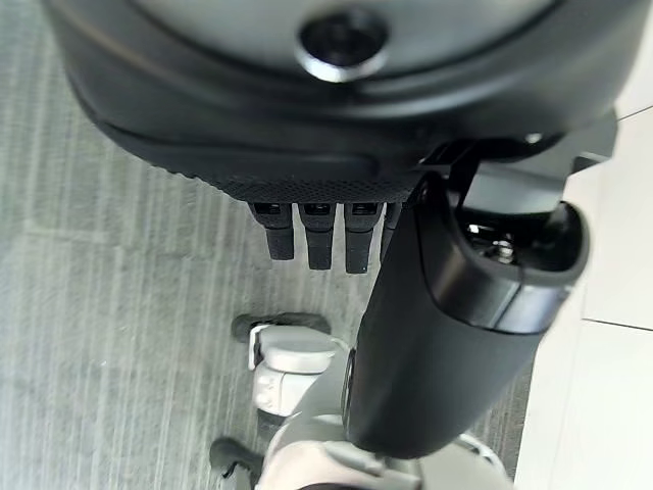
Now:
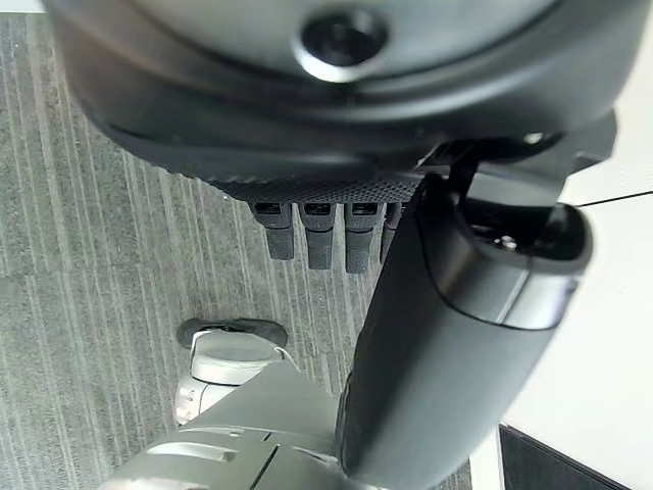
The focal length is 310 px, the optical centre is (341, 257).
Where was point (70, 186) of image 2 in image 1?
hidden
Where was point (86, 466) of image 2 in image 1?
[178, 428]
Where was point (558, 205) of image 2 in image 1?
on the gripper
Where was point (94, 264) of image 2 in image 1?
[238, 261]
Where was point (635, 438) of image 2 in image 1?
out of view
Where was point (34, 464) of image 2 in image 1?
[135, 415]
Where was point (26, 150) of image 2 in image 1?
hidden
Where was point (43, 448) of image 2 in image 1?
[148, 403]
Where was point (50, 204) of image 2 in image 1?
[220, 202]
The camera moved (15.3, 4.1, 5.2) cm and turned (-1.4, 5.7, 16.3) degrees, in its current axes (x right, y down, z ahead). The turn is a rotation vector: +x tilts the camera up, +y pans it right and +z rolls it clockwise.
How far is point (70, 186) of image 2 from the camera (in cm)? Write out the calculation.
In image 1: hidden, so can't triangulate
Depth ≈ 47.3 cm
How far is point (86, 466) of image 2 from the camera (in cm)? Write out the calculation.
In image 1: (178, 428)
Lens distortion: small
Without the rotation = (178, 428) rotated by (1.4, -5.7, -16.3) degrees = (197, 471)
Shift in x = 197 − 86 = 111 px
Pixels from centre = 197 − 341 = -144 px
Depth = (focal length × move right − pixels from centre × move ahead) / shift = (310 × 15.3 − (-144) × 5.2) / 111 = (4743 − (-748.8)) / 111 = 5491.8 / 111 = 49.5 cm
